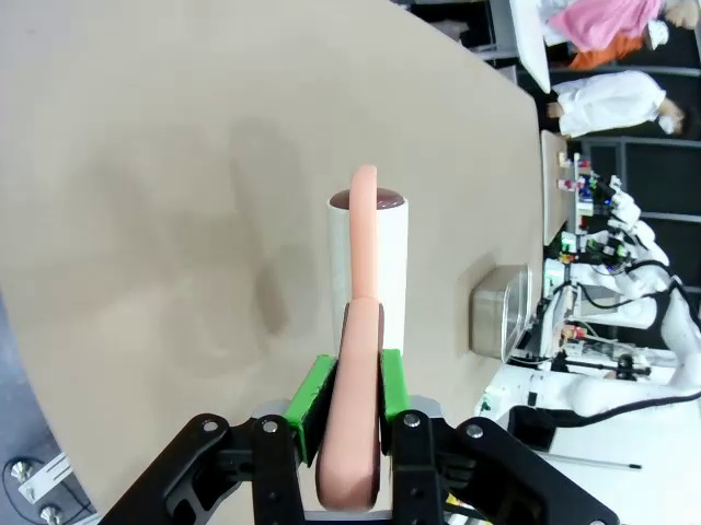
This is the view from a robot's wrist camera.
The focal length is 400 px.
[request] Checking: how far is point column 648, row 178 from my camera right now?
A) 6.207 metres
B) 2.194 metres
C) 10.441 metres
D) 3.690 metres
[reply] D) 3.690 metres
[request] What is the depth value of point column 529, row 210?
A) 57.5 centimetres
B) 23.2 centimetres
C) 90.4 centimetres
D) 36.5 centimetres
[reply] C) 90.4 centimetres
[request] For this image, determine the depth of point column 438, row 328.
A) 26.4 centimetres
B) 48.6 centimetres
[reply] B) 48.6 centimetres
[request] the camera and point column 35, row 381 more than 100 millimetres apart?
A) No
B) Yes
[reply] B) Yes
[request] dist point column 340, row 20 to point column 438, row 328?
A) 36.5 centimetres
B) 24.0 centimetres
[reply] A) 36.5 centimetres
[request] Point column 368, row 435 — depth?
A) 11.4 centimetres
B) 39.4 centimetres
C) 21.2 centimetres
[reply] A) 11.4 centimetres
